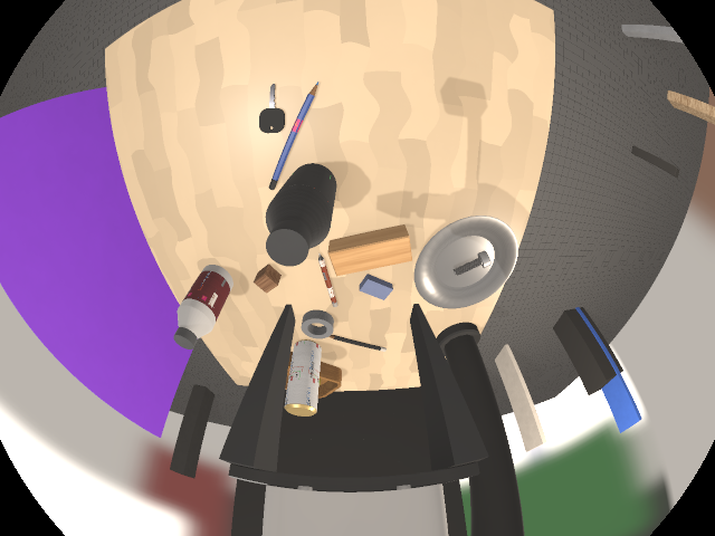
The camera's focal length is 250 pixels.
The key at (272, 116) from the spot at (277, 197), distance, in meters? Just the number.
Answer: 0.111
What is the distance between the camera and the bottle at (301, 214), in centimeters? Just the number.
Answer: 16.9
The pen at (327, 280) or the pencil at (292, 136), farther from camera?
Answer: pen
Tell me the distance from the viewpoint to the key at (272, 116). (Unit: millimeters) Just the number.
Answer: 212
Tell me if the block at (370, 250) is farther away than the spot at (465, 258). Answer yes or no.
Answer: No.
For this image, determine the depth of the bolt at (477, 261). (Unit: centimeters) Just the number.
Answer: 31.3
